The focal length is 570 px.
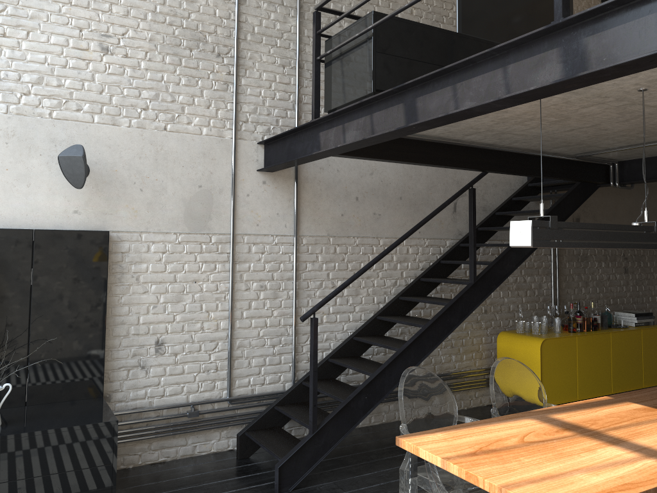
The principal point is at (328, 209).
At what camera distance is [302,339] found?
16.1ft

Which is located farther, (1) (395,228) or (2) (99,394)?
(1) (395,228)

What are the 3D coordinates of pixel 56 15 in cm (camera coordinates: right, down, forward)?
(-195, -139, 407)

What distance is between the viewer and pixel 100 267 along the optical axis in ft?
13.2

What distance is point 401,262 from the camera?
5.48m

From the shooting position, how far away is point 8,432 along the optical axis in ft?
10.6

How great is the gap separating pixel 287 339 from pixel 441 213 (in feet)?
6.76

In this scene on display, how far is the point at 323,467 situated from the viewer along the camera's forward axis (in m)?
4.19

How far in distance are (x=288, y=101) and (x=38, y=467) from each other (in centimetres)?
324

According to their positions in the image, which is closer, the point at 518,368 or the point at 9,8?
the point at 518,368

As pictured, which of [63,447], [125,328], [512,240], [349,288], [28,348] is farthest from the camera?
[349,288]

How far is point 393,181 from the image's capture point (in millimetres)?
5473

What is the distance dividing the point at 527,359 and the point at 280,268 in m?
2.63

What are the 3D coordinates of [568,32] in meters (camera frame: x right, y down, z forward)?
(0.94, -0.69, 2.23)

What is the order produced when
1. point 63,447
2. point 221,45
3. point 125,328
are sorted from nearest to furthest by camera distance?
point 63,447 → point 125,328 → point 221,45

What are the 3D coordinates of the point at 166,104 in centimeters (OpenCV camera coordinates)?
(-126, -82, 443)

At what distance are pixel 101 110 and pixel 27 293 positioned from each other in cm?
139

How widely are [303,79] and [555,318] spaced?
3.50m

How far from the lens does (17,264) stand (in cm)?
378

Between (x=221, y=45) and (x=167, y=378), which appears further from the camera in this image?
(x=221, y=45)

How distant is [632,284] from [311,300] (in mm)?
4668

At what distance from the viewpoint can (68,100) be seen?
4087mm

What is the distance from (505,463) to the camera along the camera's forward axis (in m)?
2.34
